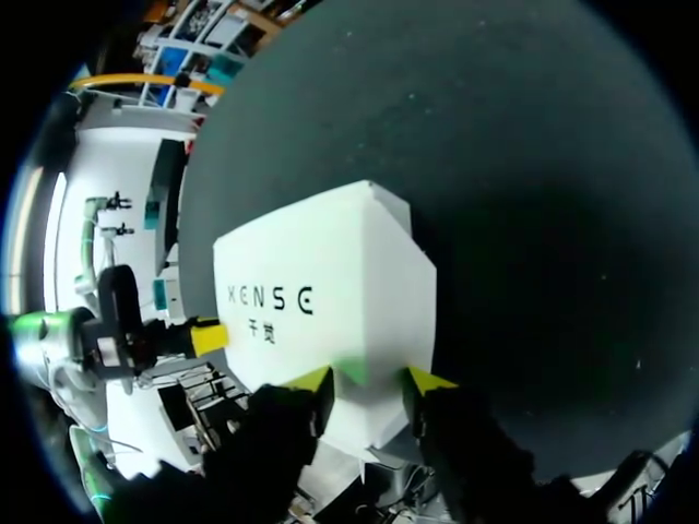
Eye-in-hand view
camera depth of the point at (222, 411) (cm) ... 173
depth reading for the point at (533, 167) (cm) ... 9
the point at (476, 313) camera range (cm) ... 11
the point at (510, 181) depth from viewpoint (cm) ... 10
